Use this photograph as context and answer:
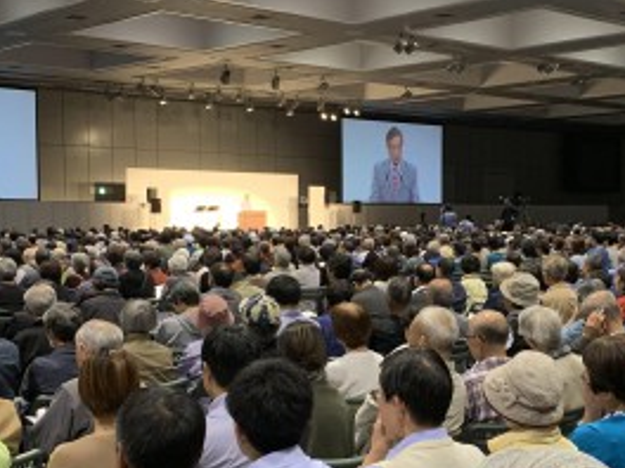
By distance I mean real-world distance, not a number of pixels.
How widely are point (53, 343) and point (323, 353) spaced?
212cm

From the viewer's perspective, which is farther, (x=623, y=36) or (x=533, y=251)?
(x=623, y=36)

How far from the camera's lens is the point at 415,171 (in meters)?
28.8

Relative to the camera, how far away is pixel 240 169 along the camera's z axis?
2603 cm

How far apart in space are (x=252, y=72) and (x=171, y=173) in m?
4.82

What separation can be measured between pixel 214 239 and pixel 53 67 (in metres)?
6.60

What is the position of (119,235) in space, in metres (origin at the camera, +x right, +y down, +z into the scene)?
(-3.26, 0.04, 16.92)

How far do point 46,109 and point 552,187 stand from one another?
18452 millimetres

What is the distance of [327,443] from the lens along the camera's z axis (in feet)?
15.0

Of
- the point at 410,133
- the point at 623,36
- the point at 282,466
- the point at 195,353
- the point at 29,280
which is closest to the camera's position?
the point at 282,466

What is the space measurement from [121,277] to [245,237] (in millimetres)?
6687

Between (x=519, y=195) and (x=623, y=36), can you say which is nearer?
(x=623, y=36)

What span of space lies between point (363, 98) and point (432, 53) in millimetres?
7234

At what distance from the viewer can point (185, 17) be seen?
15.7 metres

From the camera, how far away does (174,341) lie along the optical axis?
6880 millimetres

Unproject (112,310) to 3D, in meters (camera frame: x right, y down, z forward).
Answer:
(-1.45, 0.57, 7.24)

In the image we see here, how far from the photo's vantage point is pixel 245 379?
295 centimetres

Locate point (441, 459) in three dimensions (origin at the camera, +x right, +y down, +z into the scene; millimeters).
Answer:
(396, 695, 2944)

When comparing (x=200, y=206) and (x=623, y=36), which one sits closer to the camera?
(x=623, y=36)

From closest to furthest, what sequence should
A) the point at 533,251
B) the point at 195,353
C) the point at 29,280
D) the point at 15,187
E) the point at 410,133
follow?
the point at 195,353 < the point at 29,280 < the point at 533,251 < the point at 15,187 < the point at 410,133

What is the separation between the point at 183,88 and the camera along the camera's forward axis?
22.2 meters

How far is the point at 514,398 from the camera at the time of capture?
3.02 m

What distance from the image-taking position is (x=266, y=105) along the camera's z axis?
2515 centimetres
